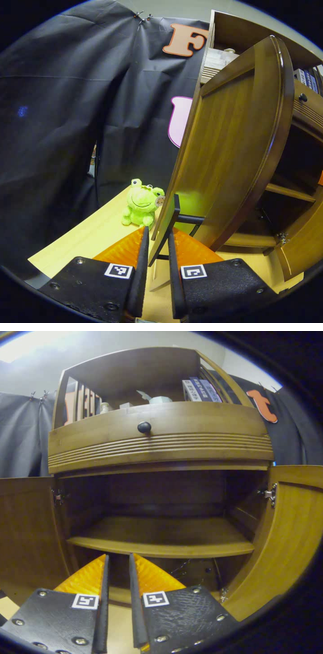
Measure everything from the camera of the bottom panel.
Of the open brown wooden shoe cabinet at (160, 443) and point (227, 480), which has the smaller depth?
open brown wooden shoe cabinet at (160, 443)
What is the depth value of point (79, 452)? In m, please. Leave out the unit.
0.275
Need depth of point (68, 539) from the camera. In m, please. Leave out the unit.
0.345
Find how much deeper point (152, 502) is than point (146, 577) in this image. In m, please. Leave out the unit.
0.573
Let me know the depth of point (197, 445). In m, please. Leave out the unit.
0.254
